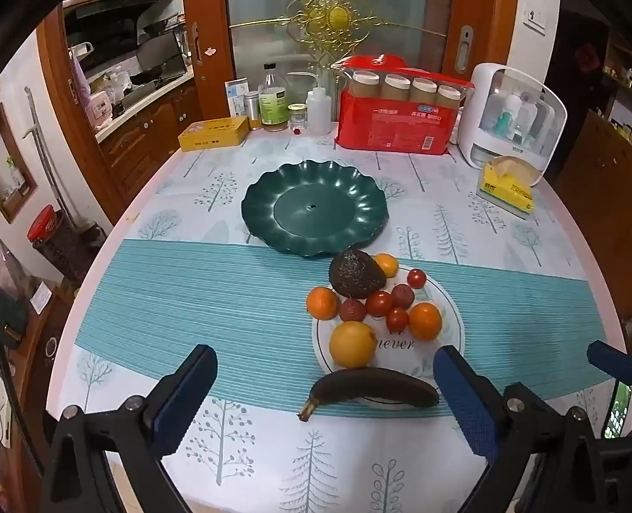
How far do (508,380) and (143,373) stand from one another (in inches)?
19.13

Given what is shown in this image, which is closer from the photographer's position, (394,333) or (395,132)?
(394,333)

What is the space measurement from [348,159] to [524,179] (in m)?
0.404

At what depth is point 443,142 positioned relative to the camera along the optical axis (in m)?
0.555

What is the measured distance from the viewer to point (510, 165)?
42.0cm

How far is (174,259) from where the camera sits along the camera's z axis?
385mm

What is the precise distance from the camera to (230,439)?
0.742 ft

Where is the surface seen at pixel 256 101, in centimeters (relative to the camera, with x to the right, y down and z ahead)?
(-16.2, -42.1, 61.4)

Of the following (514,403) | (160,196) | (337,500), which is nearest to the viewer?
(514,403)

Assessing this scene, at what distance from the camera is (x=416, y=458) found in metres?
0.208

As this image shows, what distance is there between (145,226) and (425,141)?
64.4cm

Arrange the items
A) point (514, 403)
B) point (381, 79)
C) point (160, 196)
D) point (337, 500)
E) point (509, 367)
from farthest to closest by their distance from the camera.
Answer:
point (160, 196) > point (381, 79) > point (509, 367) > point (337, 500) > point (514, 403)

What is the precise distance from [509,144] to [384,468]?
679 mm

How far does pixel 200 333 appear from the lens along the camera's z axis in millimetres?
307

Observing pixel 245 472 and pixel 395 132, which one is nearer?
pixel 245 472

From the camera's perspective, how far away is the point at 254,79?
634 millimetres

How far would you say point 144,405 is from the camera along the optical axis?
62 millimetres

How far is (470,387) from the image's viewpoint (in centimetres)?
7.1

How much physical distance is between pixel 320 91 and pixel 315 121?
0.081 m

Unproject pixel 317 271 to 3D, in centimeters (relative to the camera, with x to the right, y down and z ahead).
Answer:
(0.2, 2.1, 36.8)

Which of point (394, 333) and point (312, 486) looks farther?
point (394, 333)

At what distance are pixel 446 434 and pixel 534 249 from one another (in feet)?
1.330

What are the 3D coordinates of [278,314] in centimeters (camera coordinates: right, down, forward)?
(-4.7, 7.3, 32.6)
